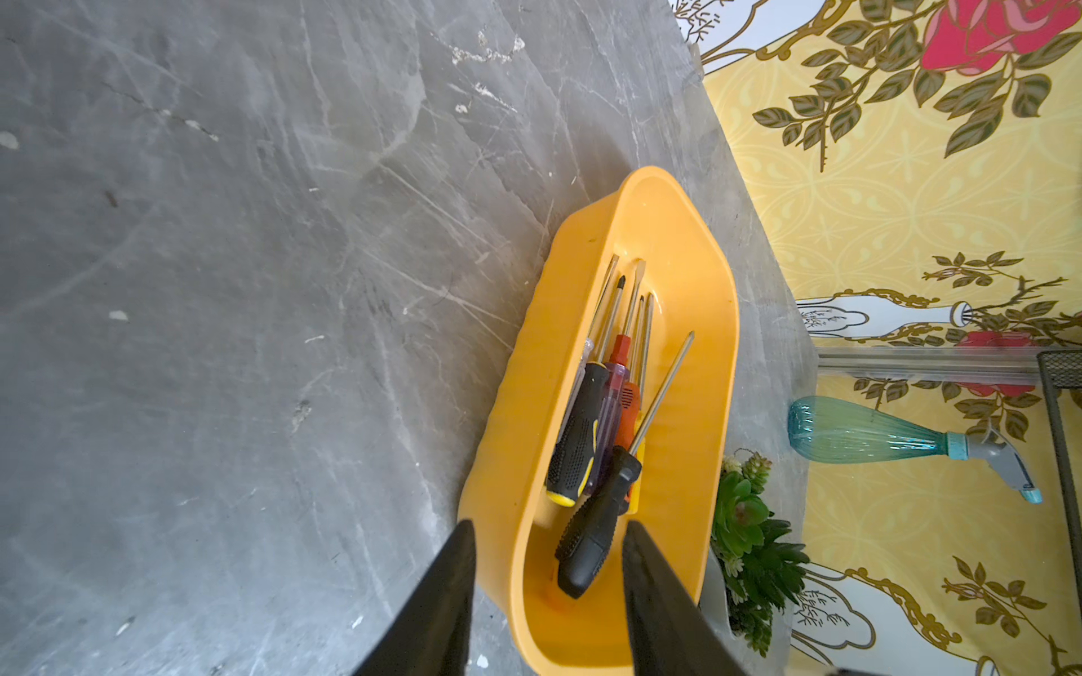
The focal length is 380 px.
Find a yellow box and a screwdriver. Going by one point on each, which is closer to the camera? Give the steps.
Yellow box: pixel (648, 223), depth ~ 27.2 cm
Screwdriver: pixel (584, 547), depth ~ 22.3 cm
Depths: 22.3 < 27.2
Answer: screwdriver
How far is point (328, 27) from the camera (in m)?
0.163
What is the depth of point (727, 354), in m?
0.282
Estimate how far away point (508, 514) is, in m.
0.154
